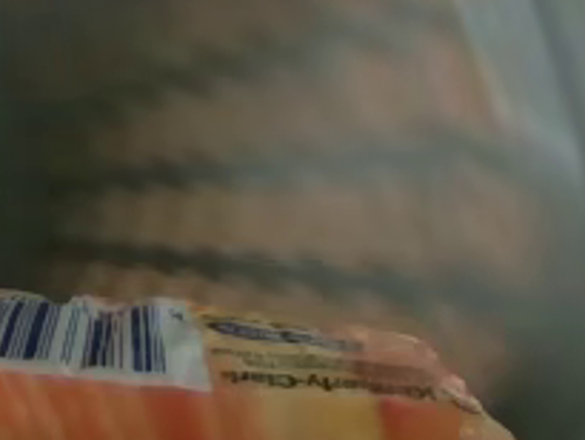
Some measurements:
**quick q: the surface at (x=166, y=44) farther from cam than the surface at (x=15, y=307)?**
Yes

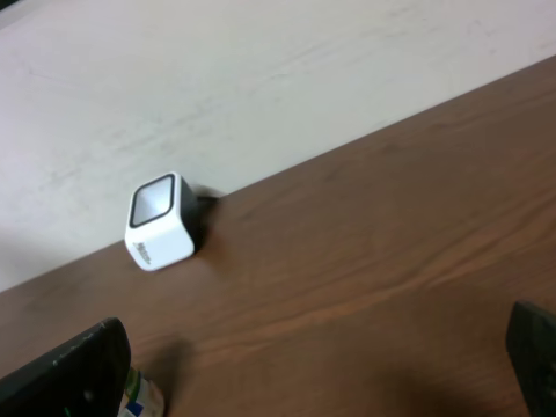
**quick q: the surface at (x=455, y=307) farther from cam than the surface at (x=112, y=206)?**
No

